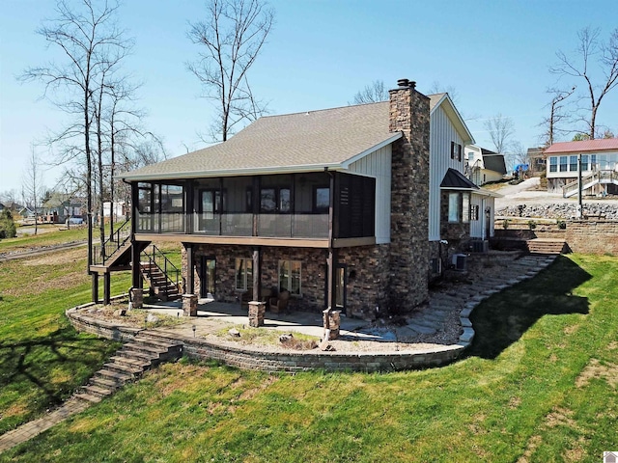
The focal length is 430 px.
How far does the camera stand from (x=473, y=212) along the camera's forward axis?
65.3ft

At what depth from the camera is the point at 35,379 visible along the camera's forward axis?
12.2 meters

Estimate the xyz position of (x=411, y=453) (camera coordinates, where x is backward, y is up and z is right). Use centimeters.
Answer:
(-748, -383, 177)

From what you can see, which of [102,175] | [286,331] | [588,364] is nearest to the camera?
[588,364]

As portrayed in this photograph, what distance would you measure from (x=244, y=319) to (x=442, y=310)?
6.43m

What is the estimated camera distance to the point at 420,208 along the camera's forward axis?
48.9ft

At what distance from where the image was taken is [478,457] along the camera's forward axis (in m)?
7.20

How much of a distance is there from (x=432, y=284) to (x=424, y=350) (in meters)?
6.32

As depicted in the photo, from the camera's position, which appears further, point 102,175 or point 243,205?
point 102,175

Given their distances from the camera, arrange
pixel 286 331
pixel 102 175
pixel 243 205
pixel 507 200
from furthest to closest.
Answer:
1. pixel 507 200
2. pixel 102 175
3. pixel 243 205
4. pixel 286 331

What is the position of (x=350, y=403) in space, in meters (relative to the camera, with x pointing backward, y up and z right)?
(-8.98, -3.56, 0.85)

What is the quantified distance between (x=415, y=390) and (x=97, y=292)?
13.1 m

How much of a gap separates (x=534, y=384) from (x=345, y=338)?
4537mm

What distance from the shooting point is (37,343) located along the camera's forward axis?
46.6 ft

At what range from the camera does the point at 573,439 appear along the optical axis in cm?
745

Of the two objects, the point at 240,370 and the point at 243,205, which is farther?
the point at 243,205

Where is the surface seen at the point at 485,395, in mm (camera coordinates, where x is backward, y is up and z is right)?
(-8844, -3350, 3586)

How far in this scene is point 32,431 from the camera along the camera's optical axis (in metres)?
9.87

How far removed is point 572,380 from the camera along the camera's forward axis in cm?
924

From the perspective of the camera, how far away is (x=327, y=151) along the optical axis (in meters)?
12.6

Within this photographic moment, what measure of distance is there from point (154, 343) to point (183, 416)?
3307 millimetres

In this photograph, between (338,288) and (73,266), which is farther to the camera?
(73,266)

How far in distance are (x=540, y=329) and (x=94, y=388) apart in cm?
1195
